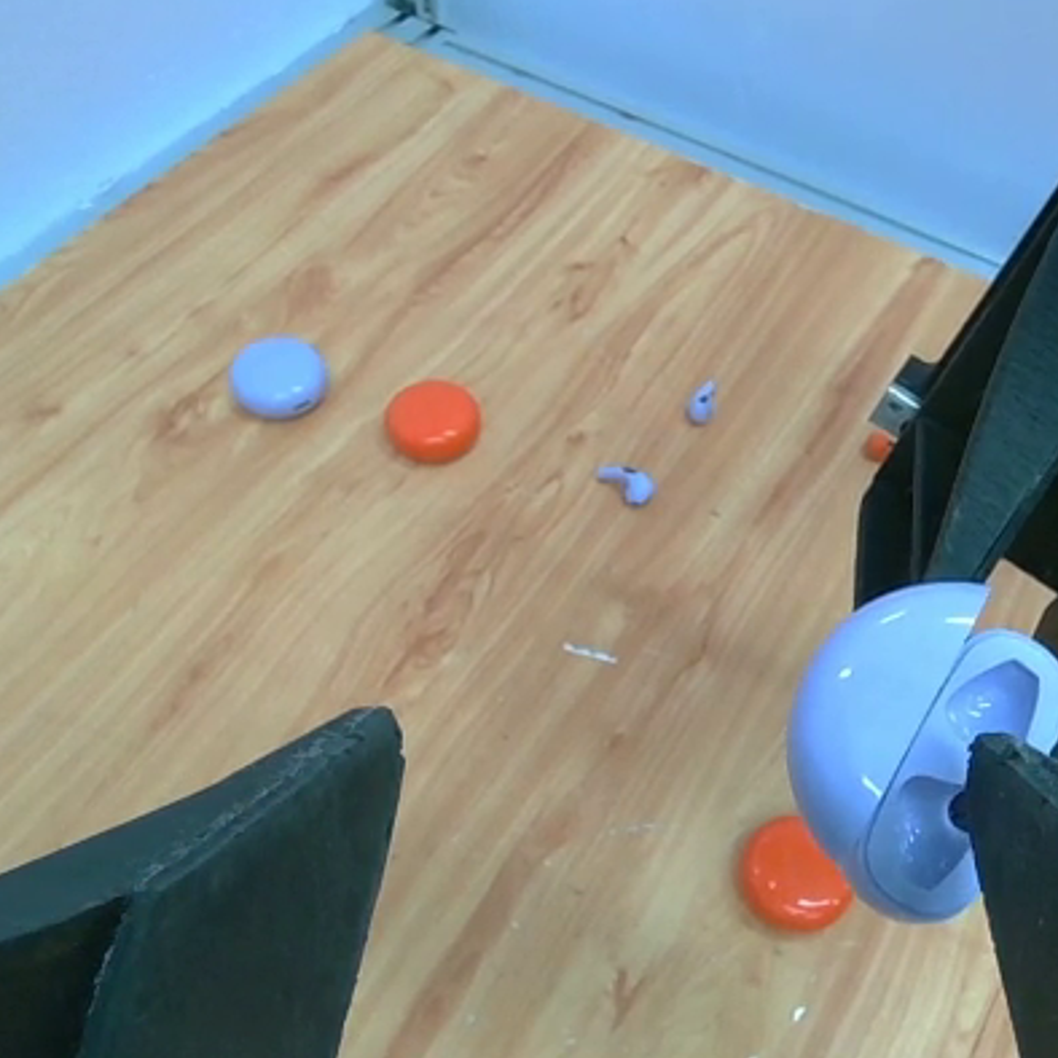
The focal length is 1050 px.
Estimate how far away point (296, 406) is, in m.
0.554
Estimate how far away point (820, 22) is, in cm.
70.9
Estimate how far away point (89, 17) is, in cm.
60.8
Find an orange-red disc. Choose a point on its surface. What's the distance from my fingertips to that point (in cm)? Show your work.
Where the fingertips would meet: pixel (674, 741), depth ≈ 14.9 cm
Orange-red disc: pixel (798, 890), depth ≈ 42.9 cm
Forward = object depth - fingertip depth = 42.9 - 14.9 = 28.0 cm
Right of the fingertips ≈ 4.9 cm
Down from the fingertips ≈ 9.6 cm
Distance = sqrt(forward^2 + right^2 + down^2) = sqrt(28.0^2 + 4.9^2 + 9.6^2) = 30.0 cm
